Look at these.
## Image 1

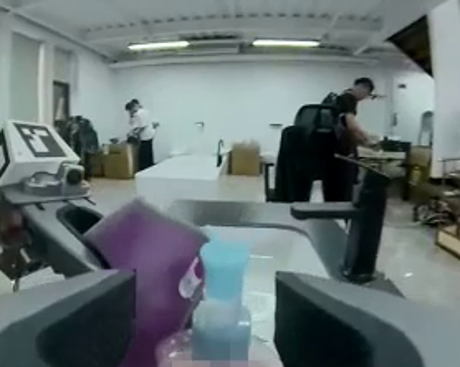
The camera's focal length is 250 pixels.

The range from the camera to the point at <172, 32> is 4.0 meters.
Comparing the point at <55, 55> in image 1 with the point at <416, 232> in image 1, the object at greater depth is the point at <55, 55> in image 1.
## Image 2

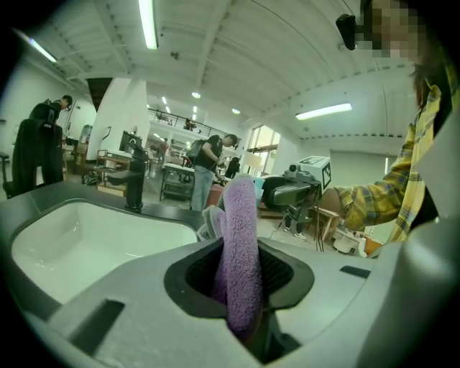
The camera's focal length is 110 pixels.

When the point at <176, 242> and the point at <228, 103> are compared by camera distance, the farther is the point at <228, 103>.
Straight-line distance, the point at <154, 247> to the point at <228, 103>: 3.3 meters.
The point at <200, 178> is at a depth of 1.6 meters.
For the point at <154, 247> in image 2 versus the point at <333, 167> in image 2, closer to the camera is the point at <154, 247> in image 2.
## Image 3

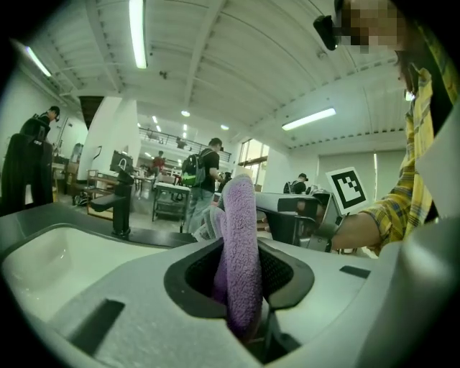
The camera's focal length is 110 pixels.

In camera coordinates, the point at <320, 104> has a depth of 1.6 meters.
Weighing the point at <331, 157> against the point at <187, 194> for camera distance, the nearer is the point at <187, 194>.
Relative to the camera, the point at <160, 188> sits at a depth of 1.9 meters.
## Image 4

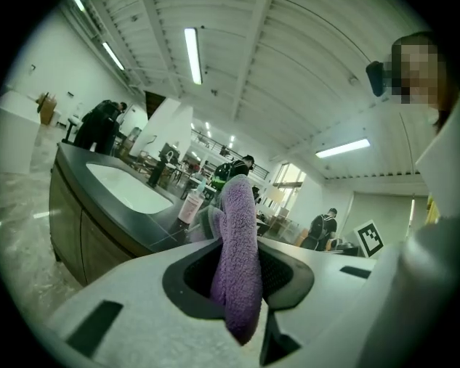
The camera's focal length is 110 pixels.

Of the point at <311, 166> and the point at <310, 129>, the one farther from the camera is the point at <311, 166>.
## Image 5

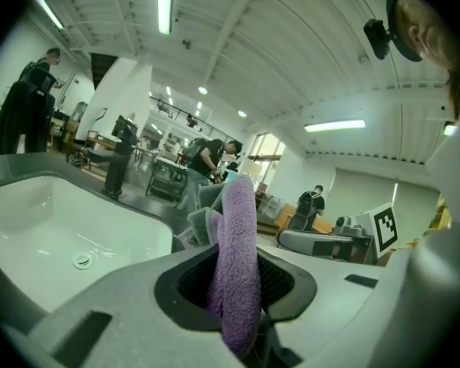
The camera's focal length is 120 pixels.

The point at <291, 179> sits 4.1 meters from the camera.
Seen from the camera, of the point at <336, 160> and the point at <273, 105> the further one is the point at <336, 160>.
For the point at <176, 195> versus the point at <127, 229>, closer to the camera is the point at <127, 229>.
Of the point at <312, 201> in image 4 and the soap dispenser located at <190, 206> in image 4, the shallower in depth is the soap dispenser located at <190, 206> in image 4.
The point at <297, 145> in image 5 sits 3.5 meters from the camera.
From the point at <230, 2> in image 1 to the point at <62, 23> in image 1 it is 3.1 meters.
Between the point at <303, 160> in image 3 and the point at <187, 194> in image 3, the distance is 3.9 meters.
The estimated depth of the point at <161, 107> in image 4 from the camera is 3.0 meters.
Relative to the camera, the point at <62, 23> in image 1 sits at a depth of 3.3 meters.
